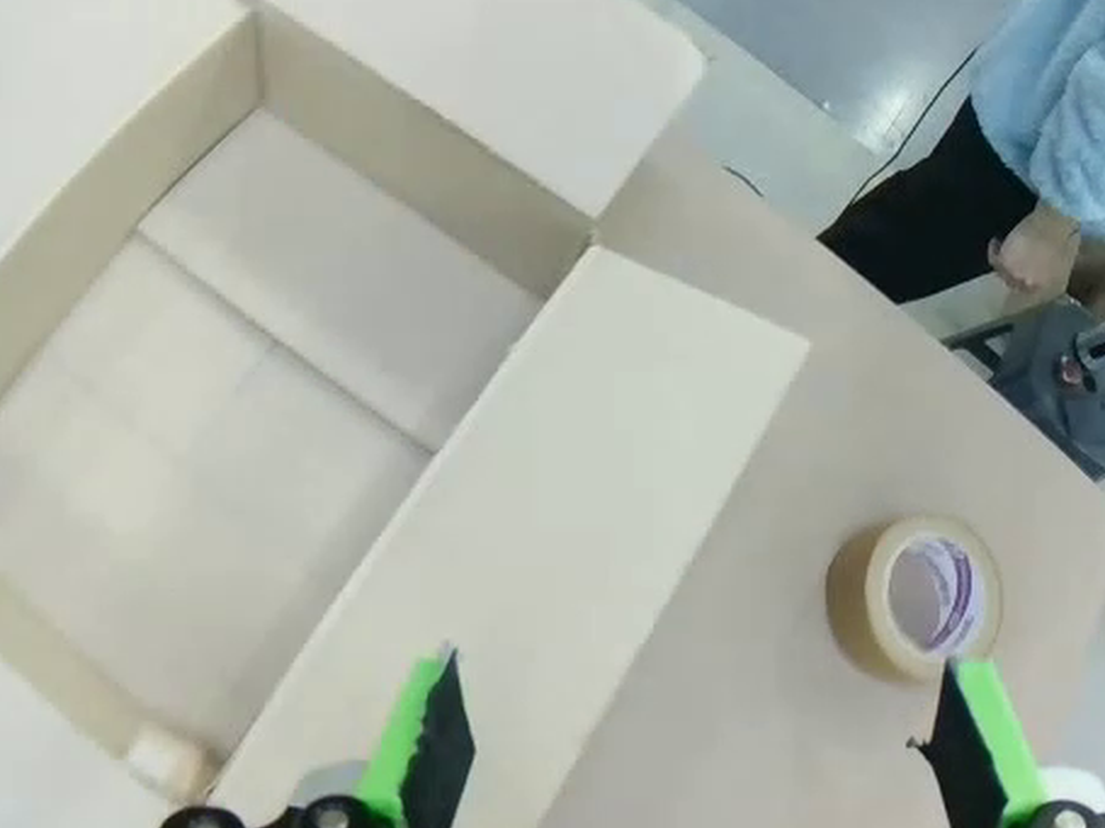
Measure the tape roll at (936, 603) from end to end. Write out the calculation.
True size ≈ 10.2 cm
Endpoints: (908, 518), (920, 678)
Size in pixels = sqrt((920 - 908)^2 + (678 - 518)^2) = 160 px
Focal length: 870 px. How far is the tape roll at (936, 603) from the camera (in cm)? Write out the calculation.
Depth = focal length * true size / size in pixels = 870 * 10.2 / 160 = 55.5 cm
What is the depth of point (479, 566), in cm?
38.7
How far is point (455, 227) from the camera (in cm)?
52.1
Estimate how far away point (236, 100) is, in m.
0.482
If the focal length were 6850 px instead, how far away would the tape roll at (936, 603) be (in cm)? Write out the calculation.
Depth = focal length * true size / size in pixels = 6850 * 10.2 / 160 = 436.7 cm
